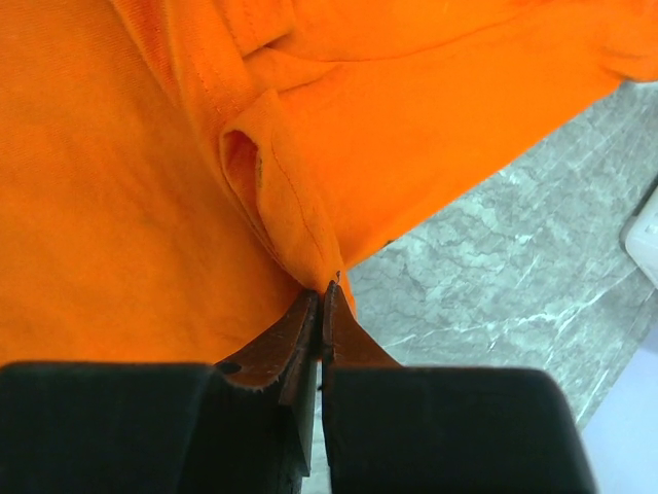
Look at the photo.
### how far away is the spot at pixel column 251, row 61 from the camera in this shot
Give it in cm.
Approximately 13.8 cm

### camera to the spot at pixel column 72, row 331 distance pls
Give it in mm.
Approximately 148 mm

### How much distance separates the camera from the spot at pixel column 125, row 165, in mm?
Approximately 137 mm

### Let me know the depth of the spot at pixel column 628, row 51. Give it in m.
Approximately 0.227 m

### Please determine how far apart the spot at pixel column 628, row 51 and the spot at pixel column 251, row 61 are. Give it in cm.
Approximately 21.9 cm

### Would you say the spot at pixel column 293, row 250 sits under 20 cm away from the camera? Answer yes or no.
Yes

